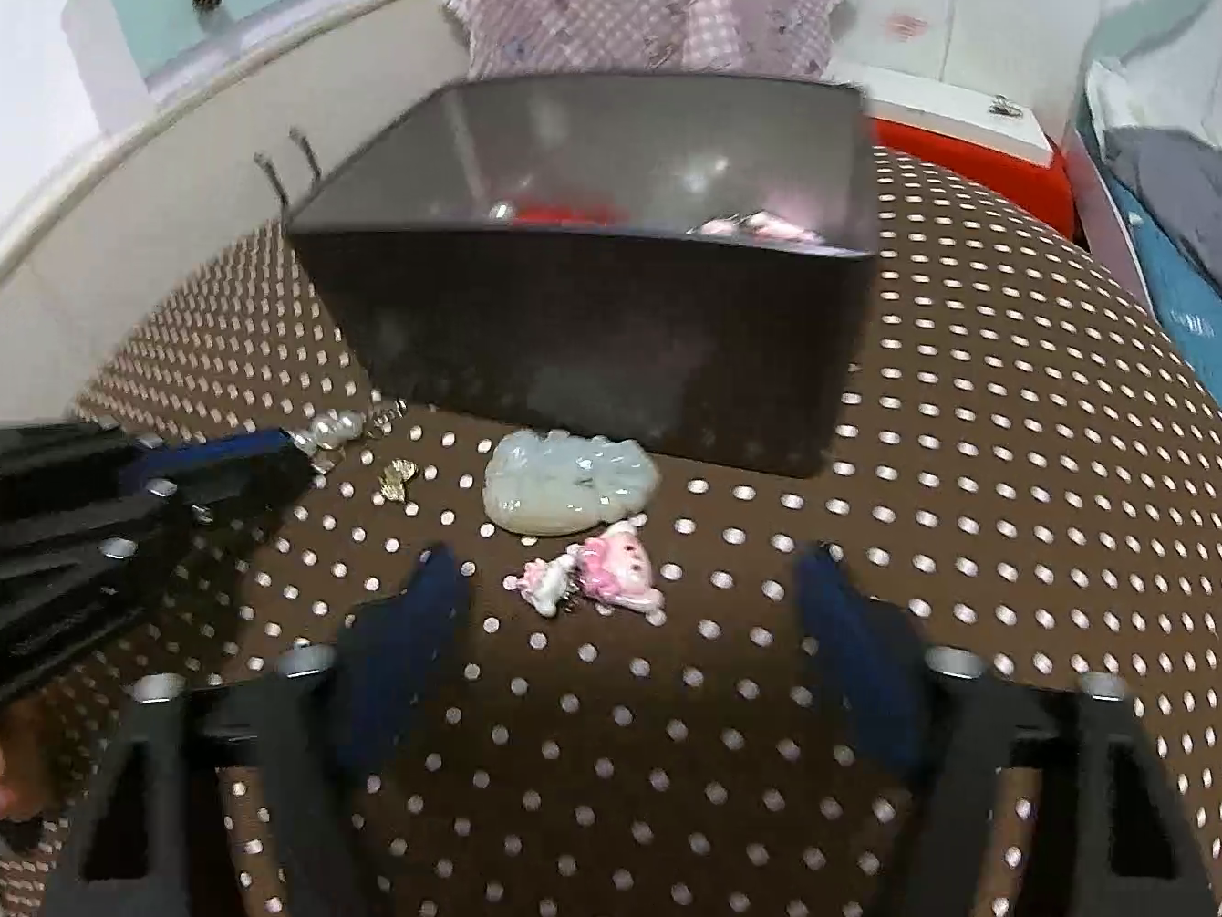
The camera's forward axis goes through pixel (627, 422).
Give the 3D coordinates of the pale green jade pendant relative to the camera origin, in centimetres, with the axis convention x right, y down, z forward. [-1.3, 1.8, 13.5]
